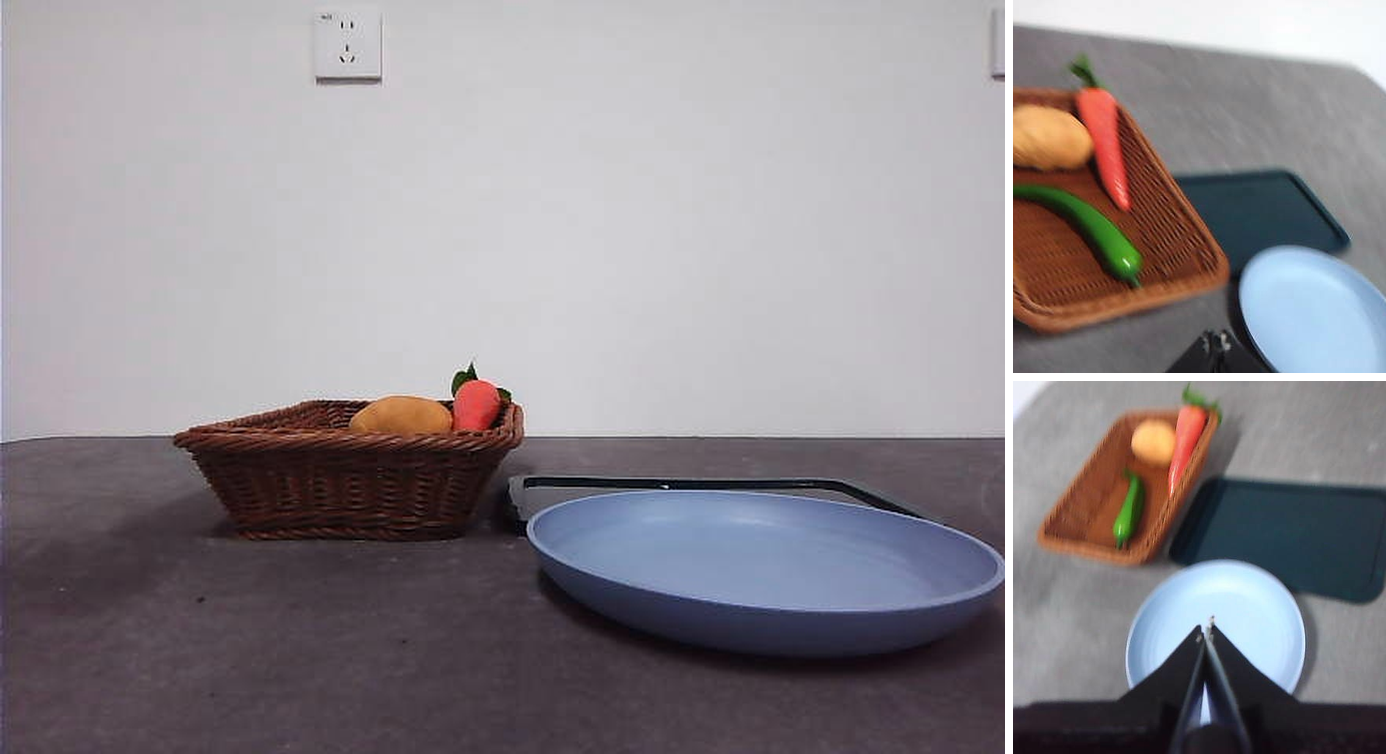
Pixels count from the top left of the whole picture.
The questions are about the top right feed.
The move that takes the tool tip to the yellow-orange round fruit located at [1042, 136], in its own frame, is seventeen centimetres left, one centimetre up and thirty-six centimetres forward.
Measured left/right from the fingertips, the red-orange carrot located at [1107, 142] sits eleven centimetres left.
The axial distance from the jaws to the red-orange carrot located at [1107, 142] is forty centimetres.
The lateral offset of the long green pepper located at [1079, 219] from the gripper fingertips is thirteen centimetres left.
